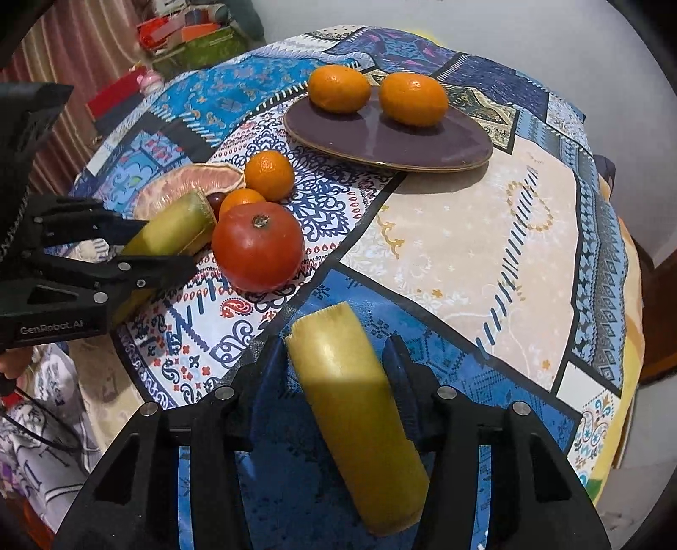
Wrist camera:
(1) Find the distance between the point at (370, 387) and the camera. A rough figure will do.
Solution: Around 9 cm
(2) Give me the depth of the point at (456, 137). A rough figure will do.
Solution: Around 20 cm
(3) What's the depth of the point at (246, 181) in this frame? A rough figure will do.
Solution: Around 16 cm
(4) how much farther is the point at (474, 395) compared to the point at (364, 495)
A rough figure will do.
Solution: Around 4 cm
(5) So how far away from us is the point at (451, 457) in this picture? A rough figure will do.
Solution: Around 5 cm
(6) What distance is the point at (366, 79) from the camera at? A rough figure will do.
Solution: Around 20 cm
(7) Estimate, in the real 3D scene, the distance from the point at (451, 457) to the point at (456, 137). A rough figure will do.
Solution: Around 25 cm
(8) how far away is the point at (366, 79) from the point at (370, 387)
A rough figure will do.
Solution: Around 26 cm
